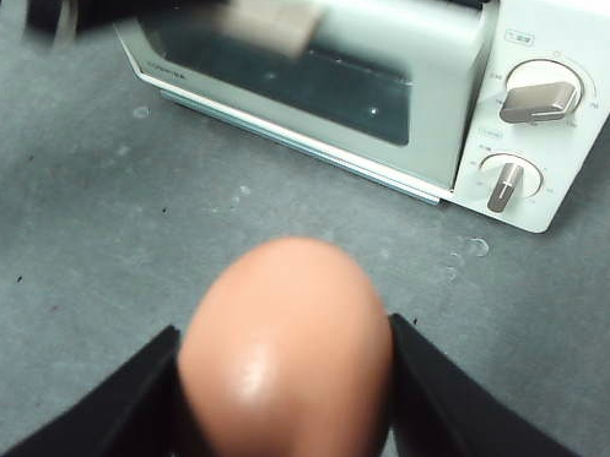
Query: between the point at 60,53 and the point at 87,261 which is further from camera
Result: The point at 60,53
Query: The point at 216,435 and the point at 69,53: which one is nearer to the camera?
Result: The point at 216,435
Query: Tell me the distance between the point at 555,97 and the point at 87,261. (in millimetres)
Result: 337 millimetres
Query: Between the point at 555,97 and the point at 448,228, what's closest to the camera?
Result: The point at 555,97
